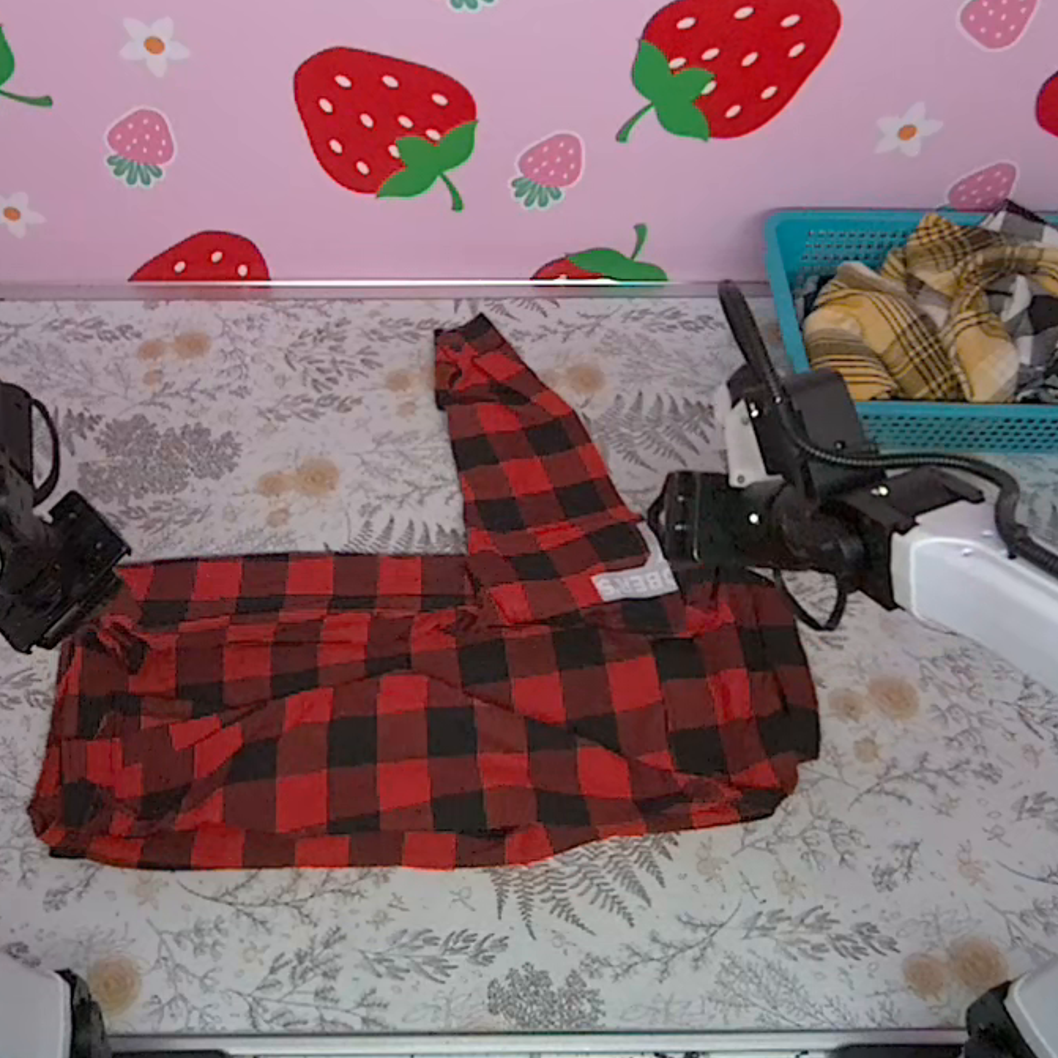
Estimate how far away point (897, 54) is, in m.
1.064
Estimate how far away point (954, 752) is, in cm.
91.4
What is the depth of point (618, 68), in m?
1.076
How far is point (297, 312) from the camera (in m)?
1.223
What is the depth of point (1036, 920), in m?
0.836
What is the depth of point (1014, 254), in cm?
110.2
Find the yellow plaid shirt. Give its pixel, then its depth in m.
(956, 316), 1.077 m
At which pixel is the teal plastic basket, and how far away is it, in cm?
(994, 330), 106.9 cm
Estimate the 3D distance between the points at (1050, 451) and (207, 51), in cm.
87.2
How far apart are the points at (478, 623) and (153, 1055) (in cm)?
39.1
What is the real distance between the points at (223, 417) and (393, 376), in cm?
17.4
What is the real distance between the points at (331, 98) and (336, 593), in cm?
46.7
